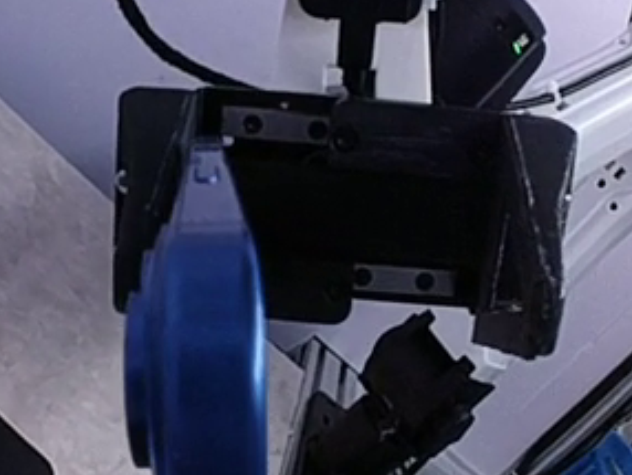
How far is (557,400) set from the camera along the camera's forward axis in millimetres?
820

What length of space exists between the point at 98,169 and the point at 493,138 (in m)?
0.62

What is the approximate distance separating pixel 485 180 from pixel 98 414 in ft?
1.06

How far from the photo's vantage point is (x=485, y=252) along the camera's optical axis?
0.23 meters

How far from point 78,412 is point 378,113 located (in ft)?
1.02

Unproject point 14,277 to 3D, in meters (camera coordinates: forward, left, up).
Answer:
(0.501, 0.203, -0.030)

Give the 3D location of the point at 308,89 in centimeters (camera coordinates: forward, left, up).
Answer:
(24.6, 0.2, 4.7)

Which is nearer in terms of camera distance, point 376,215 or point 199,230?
point 199,230

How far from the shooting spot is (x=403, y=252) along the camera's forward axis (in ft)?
0.78

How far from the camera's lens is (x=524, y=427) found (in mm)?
831

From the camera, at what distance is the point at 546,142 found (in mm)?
211

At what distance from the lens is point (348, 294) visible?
23.2 centimetres

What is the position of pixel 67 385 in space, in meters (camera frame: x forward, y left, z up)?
(0.460, 0.151, -0.094)

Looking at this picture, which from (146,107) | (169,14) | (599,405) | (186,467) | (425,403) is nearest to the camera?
(186,467)

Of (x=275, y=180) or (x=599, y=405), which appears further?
(x=599, y=405)

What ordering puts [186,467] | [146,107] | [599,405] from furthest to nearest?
[599,405] → [146,107] → [186,467]

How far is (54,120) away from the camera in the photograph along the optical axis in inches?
30.35

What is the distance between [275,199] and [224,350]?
0.18 meters

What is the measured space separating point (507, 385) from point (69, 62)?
0.57 meters

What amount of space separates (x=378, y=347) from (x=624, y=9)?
0.41m

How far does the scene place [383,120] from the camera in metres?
0.23

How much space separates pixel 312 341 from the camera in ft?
2.66

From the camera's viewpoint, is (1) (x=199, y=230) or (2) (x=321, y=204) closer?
(1) (x=199, y=230)
